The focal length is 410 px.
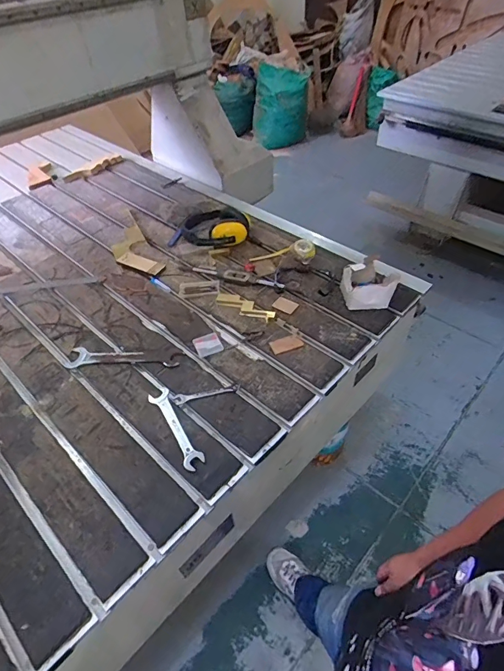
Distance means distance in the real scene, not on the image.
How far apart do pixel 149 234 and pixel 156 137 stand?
1.699 ft

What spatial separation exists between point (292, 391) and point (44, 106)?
0.98 m

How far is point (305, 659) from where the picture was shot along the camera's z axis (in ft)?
3.58

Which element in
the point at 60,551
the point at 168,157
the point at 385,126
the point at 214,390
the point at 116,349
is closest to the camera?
the point at 60,551

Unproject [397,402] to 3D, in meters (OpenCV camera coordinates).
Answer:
(0.586, 0.268, 1.646)

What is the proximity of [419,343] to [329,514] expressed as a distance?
2.807ft

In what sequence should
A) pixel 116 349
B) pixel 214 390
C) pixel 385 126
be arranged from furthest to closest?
pixel 385 126
pixel 116 349
pixel 214 390

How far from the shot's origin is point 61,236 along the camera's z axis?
4.048 ft

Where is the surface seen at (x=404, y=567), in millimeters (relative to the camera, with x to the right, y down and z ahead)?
(218, 331, 583)

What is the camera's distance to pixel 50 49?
988 mm

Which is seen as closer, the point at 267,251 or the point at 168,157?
the point at 267,251

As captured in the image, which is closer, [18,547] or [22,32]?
[18,547]

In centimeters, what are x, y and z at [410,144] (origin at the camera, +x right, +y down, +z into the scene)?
(79.3, -95.2, 204.3)

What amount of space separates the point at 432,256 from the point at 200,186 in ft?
4.64

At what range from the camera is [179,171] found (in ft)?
4.98

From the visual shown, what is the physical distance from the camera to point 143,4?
3.538 feet

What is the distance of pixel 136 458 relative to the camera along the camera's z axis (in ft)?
2.37

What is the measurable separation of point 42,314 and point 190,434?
0.52 metres

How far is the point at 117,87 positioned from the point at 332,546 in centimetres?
150.8

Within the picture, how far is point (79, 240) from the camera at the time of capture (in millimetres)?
1214

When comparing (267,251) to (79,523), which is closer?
(79,523)

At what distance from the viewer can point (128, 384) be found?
838 millimetres

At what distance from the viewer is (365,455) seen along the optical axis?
147.9 centimetres
